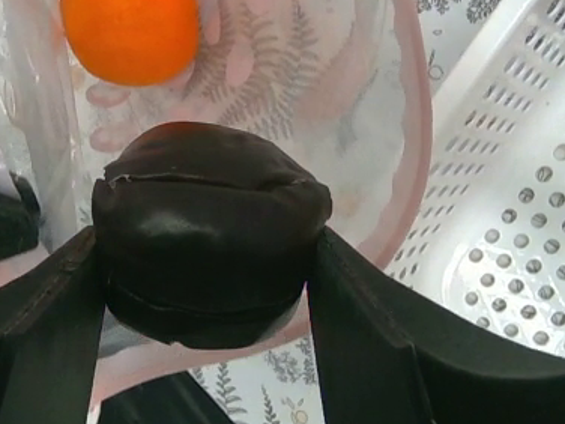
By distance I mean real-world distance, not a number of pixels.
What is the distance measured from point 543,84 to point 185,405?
0.279 m

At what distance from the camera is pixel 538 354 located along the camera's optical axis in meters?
0.079

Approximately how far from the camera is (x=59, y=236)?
0.149m

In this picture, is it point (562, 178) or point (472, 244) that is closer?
point (562, 178)

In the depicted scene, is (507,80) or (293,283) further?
(507,80)

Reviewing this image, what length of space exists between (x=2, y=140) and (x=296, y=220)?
2.71 inches

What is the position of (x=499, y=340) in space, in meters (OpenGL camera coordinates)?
(0.029, -0.017, -0.085)

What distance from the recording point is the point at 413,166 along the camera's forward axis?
0.481ft

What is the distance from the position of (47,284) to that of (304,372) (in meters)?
0.261

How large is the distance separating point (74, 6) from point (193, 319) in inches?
8.28

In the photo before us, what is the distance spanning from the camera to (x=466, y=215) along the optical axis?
0.936 ft

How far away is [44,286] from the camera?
0.099m

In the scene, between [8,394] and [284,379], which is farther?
[284,379]

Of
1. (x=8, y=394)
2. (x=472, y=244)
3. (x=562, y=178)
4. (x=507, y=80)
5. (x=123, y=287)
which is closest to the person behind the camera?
(x=8, y=394)

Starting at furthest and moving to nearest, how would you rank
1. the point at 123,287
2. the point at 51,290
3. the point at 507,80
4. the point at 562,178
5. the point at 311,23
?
the point at 311,23
the point at 562,178
the point at 507,80
the point at 123,287
the point at 51,290

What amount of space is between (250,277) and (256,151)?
3.0 cm

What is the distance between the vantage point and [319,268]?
13.3 centimetres

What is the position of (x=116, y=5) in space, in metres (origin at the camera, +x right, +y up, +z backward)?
(-0.081, 0.101, -0.274)

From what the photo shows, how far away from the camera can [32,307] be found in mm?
90

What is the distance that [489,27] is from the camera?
0.652ft

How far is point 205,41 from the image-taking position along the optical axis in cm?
35.0

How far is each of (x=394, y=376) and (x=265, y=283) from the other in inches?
1.92

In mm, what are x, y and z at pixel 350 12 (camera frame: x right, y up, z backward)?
(36, 105, -308)
